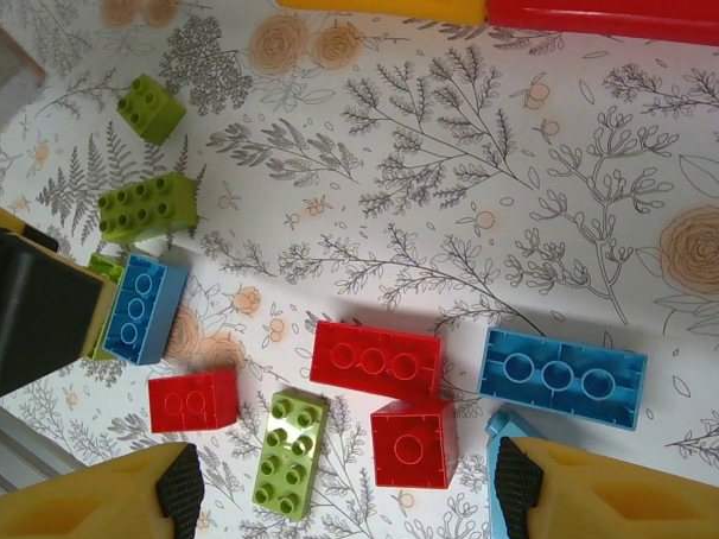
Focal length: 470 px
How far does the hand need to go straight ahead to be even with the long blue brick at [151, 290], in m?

Approx. 0.187 m.

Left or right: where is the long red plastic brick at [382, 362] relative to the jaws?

Right.

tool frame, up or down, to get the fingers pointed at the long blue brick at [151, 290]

To aim directly at the long blue brick at [151, 290], the end effector must shift, in its own frame, down.

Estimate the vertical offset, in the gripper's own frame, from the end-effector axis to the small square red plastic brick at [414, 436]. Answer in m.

The gripper should go 0.073 m down.

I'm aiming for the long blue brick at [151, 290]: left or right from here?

Left, that's it.

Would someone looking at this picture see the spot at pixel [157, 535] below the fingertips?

Yes.

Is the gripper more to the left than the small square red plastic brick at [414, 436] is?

Yes.

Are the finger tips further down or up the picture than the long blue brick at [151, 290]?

The finger tips are further down in the picture.

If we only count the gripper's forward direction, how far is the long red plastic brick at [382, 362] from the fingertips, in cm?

12.2 cm in the pointing direction.

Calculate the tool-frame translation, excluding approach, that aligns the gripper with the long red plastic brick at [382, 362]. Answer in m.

The gripper should go 0.019 m right and 0.060 m down.

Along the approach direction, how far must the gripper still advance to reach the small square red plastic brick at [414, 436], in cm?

I'd say 8.4 cm.

